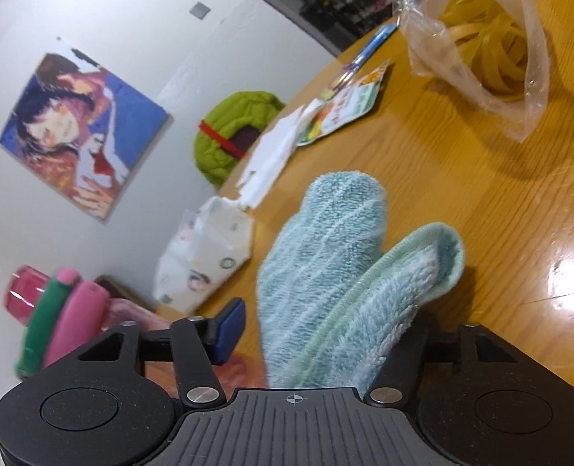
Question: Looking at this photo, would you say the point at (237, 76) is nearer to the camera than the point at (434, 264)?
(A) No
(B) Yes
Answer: A

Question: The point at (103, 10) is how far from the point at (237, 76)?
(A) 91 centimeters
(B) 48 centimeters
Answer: A

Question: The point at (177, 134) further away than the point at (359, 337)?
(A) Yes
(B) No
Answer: A

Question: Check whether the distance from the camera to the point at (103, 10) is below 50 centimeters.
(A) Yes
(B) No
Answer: B

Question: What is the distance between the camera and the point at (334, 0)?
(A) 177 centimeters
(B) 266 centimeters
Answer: B

